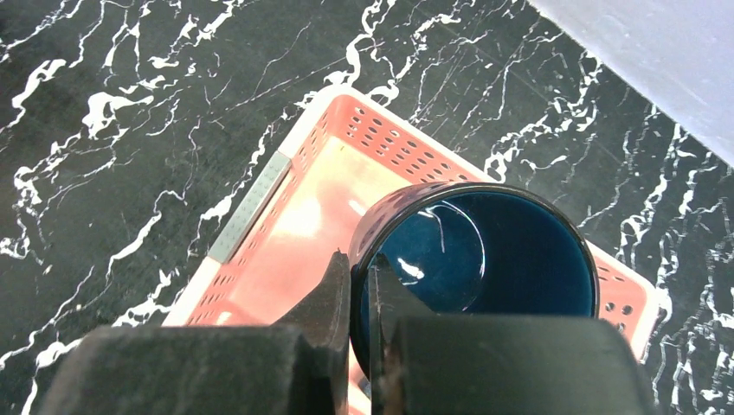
Is distance camera to the surface at (673, 370) smaller than 60 cm? (yes/no)
Yes.
Is distance camera to the surface at (577, 47) smaller than 80 cm? (yes/no)
Yes.
Is distance camera to the surface at (234, 376) smaller than 6.4 cm? (yes/no)
Yes.
Is distance camera to the surface at (127, 114) smaller than 60 cm? (yes/no)
Yes.
Is distance camera to the surface at (106, 258) smaller than 40 cm? (yes/no)
Yes.
Is distance camera to the surface at (72, 248) smaller than 50 cm? (yes/no)
Yes.
